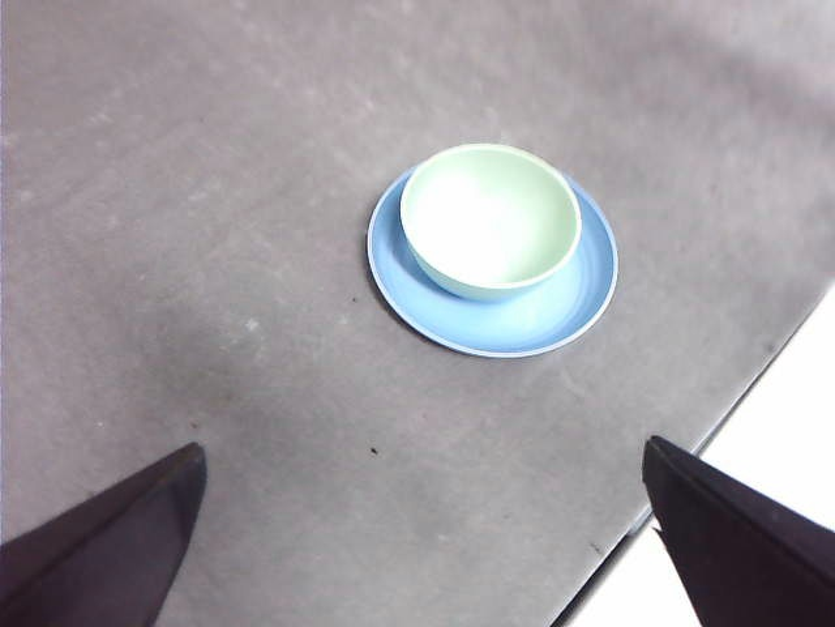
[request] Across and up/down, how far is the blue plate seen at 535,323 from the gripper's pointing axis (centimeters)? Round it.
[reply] right by 8, down by 9
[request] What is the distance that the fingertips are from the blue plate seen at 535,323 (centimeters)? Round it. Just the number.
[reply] 34
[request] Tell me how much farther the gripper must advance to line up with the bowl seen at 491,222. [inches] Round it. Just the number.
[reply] 16
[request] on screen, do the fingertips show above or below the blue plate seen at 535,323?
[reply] Below
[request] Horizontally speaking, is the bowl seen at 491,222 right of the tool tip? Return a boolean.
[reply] True
